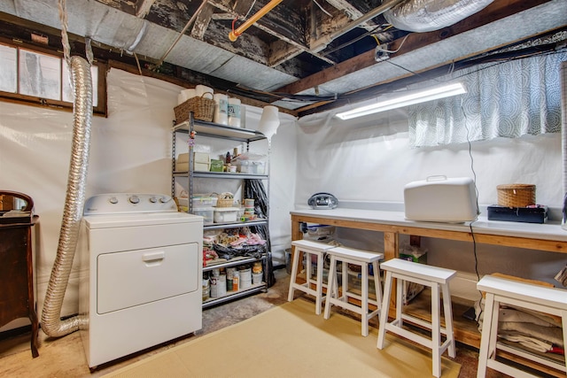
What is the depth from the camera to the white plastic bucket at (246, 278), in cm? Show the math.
Edges: (245, 268), (245, 289)
Real span parallel to the image plane ≈ 21.7 cm
Span in pixels = 289 - 268 = 21 px
Focal length ≈ 270 px
Depth = focal length × real span / span in pixels = 270 × 21.7 / 21 = 279.0 cm
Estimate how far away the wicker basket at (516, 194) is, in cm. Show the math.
Edges: (497, 195), (535, 195)
Real span parallel to the image plane ≈ 29.7 cm
Span in pixels = 535 - 497 = 38 px
Depth = focal length × real span / span in pixels = 270 × 29.7 / 38 = 211.0 cm
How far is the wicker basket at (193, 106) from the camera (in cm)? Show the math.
Edges: (173, 111), (214, 108)
Real span parallel to the image plane ≈ 37.7 cm
Span in pixels = √((214 - 173)² + (111 - 108)²) = 41 px
Depth = focal length × real span / span in pixels = 270 × 37.7 / 41 = 248.3 cm
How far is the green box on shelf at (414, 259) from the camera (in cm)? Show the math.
Edges: (399, 257), (427, 257)
Real span parallel to the image plane ≈ 26.7 cm
Span in pixels = 427 - 399 = 28 px
Depth = focal length × real span / span in pixels = 270 × 26.7 / 28 = 257.5 cm
